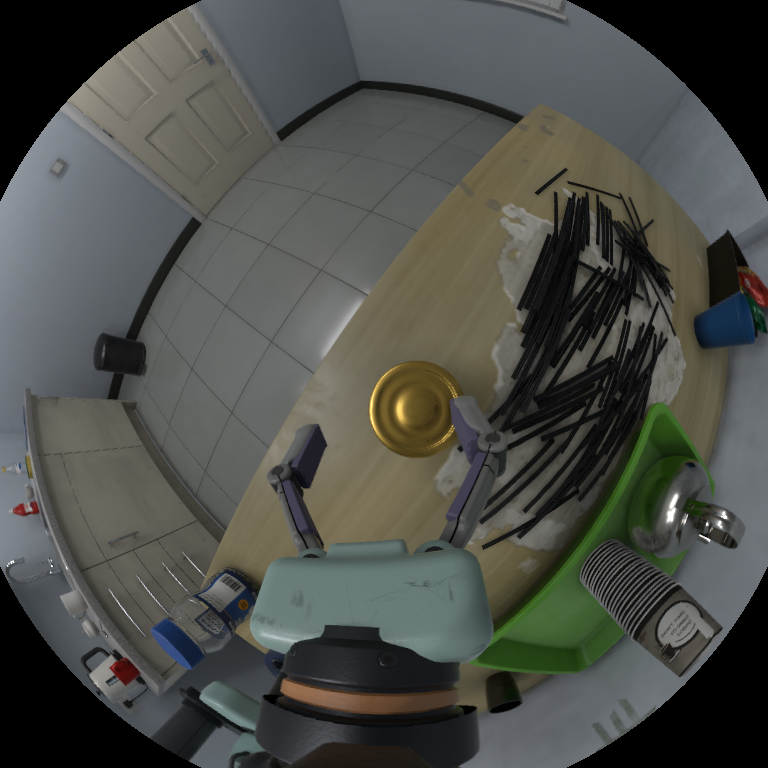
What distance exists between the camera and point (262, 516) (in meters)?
0.26

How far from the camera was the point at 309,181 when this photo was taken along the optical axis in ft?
3.79

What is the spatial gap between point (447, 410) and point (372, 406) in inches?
1.72

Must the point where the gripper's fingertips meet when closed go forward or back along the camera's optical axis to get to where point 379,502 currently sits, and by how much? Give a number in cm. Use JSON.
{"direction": "forward", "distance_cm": 11.5}

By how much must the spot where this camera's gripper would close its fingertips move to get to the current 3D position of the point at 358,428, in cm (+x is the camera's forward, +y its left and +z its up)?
(12.3, 2.6, -2.0)

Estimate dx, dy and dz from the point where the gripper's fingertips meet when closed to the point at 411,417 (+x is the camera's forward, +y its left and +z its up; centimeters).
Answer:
(1.9, -1.5, 0.5)

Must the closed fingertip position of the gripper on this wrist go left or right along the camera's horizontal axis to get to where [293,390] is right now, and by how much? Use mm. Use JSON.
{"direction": "left", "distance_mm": 390}

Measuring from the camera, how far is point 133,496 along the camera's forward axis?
70.4 cm

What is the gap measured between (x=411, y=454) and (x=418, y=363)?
0.05 metres

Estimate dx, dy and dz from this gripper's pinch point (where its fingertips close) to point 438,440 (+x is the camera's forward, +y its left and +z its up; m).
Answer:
(0.017, -0.031, -0.008)

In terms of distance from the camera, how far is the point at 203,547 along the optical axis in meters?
0.81

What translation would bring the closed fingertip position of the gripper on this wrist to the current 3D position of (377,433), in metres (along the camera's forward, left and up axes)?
(0.020, 0.004, -0.004)

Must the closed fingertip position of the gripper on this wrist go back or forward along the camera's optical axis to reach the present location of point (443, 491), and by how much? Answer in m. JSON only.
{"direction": "forward", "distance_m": 0.108}

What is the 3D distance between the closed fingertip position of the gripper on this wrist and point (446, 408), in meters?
0.04

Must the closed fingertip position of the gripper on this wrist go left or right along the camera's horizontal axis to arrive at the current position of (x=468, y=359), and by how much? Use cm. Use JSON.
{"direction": "right", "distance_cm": 8.3}

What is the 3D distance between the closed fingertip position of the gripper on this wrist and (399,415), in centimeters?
2.3

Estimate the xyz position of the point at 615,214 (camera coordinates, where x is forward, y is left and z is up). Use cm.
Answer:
(22.3, -37.2, 27.2)

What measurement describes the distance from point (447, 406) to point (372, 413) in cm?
4.4

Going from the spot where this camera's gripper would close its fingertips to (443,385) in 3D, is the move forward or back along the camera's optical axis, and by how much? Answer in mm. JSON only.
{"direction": "forward", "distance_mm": 19}

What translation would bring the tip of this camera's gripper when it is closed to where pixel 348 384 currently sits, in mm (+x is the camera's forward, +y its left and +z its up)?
(128, 36, 24)
